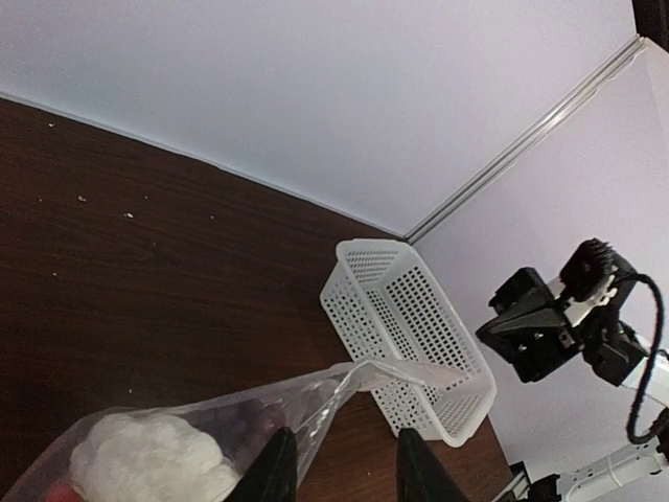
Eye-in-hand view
### Depth of the point at (374, 40) from the viewer? I need it in m. Reply in plain English.
From where the picture was taken, the point at (374, 40) is about 0.529 m away.

### Kindly provide the distance between the point at (93, 290) and the point at (516, 259). I need it in m. Reply in plain English.
The point at (93, 290) and the point at (516, 259) sit about 0.880 m from each other.

### Between the point at (374, 40) and the point at (165, 306), how far is it? I need it in m. Reply in plain English.
The vector from the point at (165, 306) to the point at (374, 40) has a length of 0.535 m.

